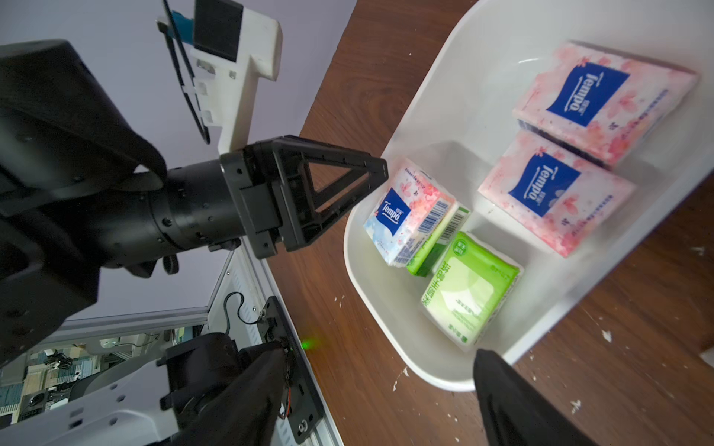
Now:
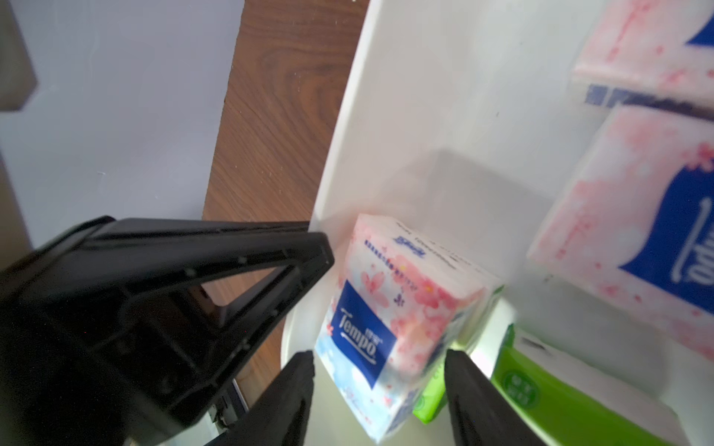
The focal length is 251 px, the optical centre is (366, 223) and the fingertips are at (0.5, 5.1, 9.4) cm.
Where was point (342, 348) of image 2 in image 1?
[381, 220]
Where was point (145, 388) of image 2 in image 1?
[296, 210]
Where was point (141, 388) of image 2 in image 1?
[296, 209]
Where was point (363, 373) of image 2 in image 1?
[390, 229]
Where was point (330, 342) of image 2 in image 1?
[374, 219]
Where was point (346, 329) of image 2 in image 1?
[385, 210]
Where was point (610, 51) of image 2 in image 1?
[524, 106]
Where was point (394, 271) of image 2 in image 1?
[416, 181]
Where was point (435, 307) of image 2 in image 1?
[430, 195]
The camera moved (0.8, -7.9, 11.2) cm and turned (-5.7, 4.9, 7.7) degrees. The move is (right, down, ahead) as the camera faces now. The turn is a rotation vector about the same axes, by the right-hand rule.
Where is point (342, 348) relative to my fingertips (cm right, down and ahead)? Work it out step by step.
Match in image 1: (381, 220)
Lens distortion: small
With the camera's turn undone = (381, 220) rotated by (5.7, -4.9, -7.7) degrees = (357, 194)
Disparity in y = 194 - 348 = -154 px
Pixels from centre = 194 - 223 = -29 px
Depth = (focal length * move down - pixels from centre * move ahead) / disparity = (251 * (-7.9) - (-29) * 11.2) / (-154) = (-1982.9 - (-324.8)) / (-154) = -1658.1 / (-154) = 10.8 cm
Right of the camera: about -1.1 cm
Down from the camera: about 5.0 cm
Offset = (right, down, depth) - fingertips = (-1.1, 5.0, 10.8) - (0.5, 5.1, 9.4) = (-1.6, -0.1, 1.4) cm
Between the fingers? maybe
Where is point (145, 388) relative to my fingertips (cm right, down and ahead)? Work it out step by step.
Match in image 1: (296, 210)
Lens distortion: small
With the camera's turn undone = (296, 210) rotated by (5.7, -4.9, -7.7) degrees = (269, 195)
Disparity in y = 195 - 388 = -193 px
Pixels from centre = 195 - 223 = -28 px
Depth = (focal length * move down - pixels from centre * move ahead) / disparity = (251 * (-7.9) - (-28) * 11.2) / (-193) = (-1982.9 - (-313.6)) / (-193) = -1669.3 / (-193) = 8.6 cm
Right of the camera: about -7.7 cm
Down from the camera: about 5.3 cm
Offset = (right, down, depth) - fingertips = (-7.7, 5.3, 8.6) - (0.5, 5.1, 9.4) = (-8.2, 0.2, -0.8) cm
Between the fingers? no
